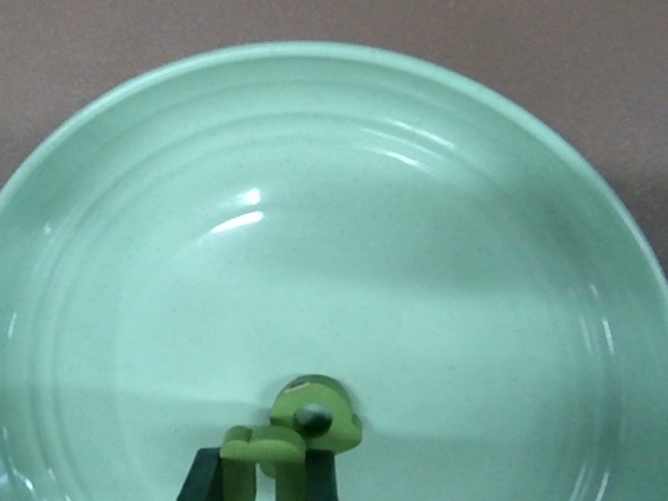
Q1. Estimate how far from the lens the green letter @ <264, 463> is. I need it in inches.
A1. Maybe 5.9 inches.

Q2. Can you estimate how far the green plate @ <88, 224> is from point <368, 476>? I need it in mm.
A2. About 113 millimeters.

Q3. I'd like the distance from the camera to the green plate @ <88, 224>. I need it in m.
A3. Estimated at 0.161 meters.

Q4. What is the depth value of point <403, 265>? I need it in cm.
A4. Looks like 16.3 centimeters.

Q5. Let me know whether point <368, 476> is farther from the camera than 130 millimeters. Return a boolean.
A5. true

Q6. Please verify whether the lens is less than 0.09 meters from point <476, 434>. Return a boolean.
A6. false

